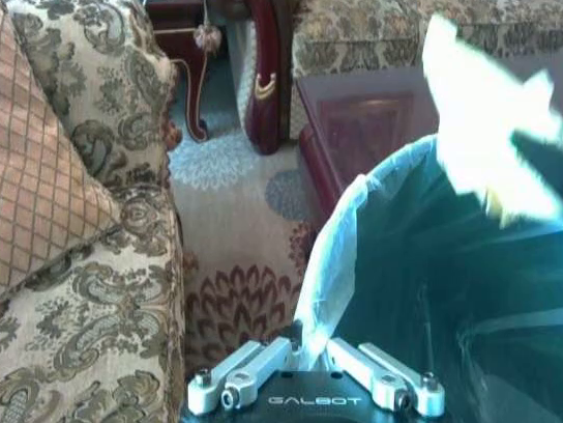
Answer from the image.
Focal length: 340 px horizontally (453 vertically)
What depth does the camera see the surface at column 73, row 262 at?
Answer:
It's about 24.2 in away.
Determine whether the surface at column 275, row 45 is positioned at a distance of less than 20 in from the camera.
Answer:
No.
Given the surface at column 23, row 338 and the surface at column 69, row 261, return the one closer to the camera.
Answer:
The surface at column 23, row 338 is the nearer one.
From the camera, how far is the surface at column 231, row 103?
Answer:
It's 65.9 in away.
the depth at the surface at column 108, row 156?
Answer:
Estimated at 29.2 in.
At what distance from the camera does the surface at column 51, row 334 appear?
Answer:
It's 21.2 in away.
